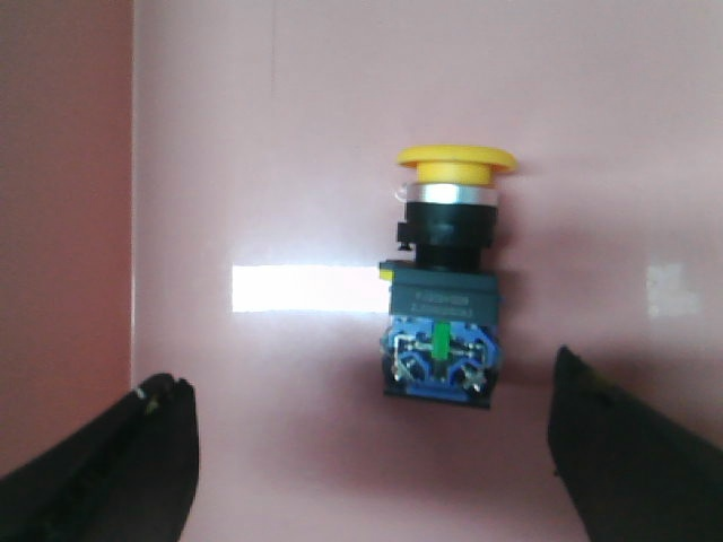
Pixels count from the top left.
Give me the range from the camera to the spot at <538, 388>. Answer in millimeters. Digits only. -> 190
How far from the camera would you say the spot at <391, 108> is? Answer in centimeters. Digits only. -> 20.0
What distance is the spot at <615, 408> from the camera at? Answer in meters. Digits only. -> 0.092
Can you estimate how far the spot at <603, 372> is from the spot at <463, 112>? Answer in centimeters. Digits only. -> 10.0
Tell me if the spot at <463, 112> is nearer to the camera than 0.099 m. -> No
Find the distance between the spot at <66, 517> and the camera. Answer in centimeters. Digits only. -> 7.2
